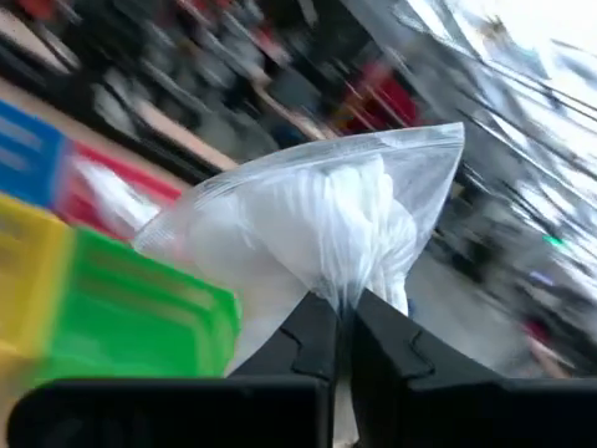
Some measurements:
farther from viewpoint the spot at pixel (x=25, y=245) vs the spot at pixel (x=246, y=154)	the spot at pixel (x=246, y=154)
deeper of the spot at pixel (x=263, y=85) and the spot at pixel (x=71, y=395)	the spot at pixel (x=263, y=85)
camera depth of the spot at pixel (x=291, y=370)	59 mm
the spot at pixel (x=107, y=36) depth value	473 mm
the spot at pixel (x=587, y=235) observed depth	4094 mm
